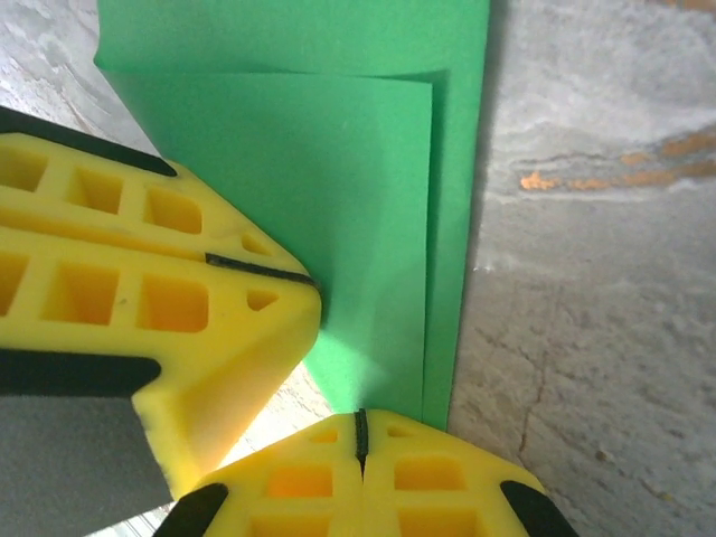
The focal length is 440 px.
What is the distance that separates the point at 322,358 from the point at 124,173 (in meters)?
0.05

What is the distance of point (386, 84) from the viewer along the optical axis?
0.06m

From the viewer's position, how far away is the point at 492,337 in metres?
0.07

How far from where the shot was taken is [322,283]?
85 millimetres

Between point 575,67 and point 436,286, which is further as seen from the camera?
point 436,286

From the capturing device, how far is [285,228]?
0.276 feet

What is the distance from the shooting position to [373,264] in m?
0.08

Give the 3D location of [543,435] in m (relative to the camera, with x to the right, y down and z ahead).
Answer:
(0.029, 0.027, 0.069)

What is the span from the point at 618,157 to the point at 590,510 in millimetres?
55

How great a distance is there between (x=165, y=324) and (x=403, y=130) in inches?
1.85

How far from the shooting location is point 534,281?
6.2cm

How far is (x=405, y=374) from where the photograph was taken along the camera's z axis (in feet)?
0.27

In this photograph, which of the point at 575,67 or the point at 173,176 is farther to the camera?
the point at 173,176

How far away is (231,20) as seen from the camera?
0.08 m

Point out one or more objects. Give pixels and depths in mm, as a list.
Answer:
- paper (370, 191): 71 mm

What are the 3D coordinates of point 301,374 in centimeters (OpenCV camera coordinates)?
(-1.4, 2.5, 10.4)

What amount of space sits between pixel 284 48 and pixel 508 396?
6.8 centimetres
